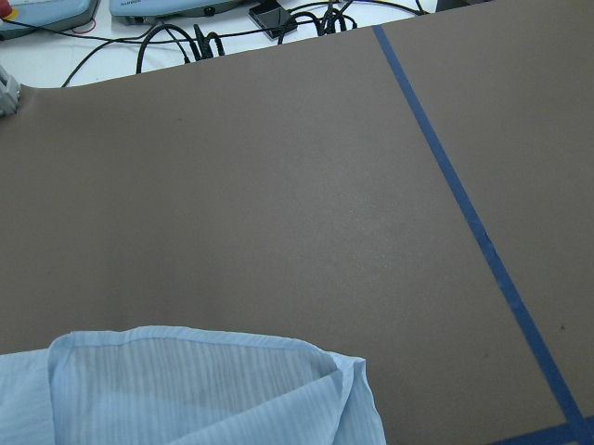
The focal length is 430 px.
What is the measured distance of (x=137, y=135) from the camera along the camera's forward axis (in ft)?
1.308

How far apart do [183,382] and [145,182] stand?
175 millimetres

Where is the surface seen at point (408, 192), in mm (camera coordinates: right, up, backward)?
(88, 23, -343)

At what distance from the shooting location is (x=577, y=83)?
391 mm

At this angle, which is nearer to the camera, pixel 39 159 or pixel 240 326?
pixel 240 326

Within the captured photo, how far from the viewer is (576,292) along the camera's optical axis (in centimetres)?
28.9

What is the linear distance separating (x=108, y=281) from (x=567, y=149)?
380mm

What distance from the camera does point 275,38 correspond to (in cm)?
62.7

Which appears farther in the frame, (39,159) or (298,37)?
(298,37)

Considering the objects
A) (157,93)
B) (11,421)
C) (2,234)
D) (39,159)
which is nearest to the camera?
(11,421)

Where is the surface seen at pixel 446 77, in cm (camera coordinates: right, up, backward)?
(14.1, 13.7, -40.7)

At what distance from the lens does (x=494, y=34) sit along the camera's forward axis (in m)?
0.435

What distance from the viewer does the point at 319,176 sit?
1.173 feet

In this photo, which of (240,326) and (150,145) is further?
(150,145)

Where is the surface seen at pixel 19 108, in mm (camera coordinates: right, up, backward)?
(-275, 112, -422)

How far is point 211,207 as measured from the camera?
1.147 feet

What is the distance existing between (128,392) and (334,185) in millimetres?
211

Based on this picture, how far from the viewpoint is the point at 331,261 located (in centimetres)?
31.5

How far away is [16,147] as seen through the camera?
0.402 m

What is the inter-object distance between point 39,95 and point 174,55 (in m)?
0.236

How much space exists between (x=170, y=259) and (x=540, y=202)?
0.286 metres

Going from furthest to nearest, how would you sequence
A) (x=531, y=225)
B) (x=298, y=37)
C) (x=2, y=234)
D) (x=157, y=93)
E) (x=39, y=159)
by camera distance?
(x=298, y=37), (x=157, y=93), (x=39, y=159), (x=2, y=234), (x=531, y=225)

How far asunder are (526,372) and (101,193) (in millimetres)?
346
